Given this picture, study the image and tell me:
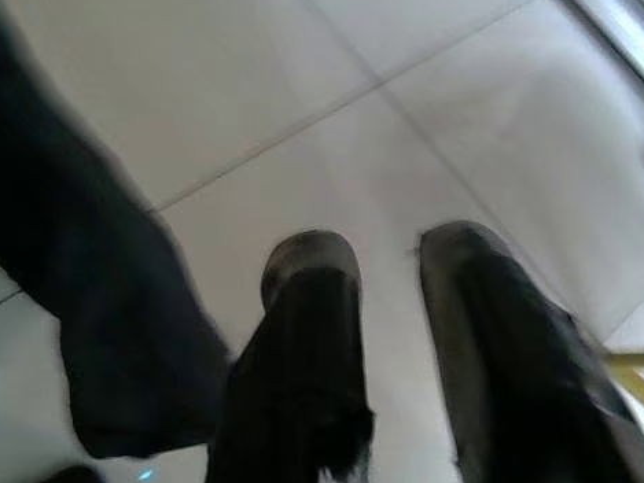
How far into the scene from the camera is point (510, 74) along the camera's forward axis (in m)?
0.912

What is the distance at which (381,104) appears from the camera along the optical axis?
0.867m

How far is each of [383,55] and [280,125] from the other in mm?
220

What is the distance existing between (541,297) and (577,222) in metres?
0.844

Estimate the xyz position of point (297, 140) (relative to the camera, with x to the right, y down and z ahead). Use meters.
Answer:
(-0.036, -0.152, 0.829)

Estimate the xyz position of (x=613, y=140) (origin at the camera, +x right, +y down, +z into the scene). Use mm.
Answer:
(497, -172, 895)

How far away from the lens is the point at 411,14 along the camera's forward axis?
3.048 ft

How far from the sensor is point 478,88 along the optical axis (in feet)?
2.939

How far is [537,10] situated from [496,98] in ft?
0.724

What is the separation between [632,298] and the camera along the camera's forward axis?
0.811 metres

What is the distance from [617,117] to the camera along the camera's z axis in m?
0.912

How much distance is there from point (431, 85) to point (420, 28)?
114 millimetres

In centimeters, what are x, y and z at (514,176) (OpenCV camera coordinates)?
(30.9, -10.4, 85.1)

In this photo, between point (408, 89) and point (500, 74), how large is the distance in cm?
16.9

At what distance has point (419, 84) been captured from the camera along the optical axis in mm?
886

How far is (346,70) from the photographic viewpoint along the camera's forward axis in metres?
0.877

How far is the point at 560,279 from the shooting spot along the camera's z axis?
80.6 centimetres

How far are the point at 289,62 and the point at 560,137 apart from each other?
1.522 feet
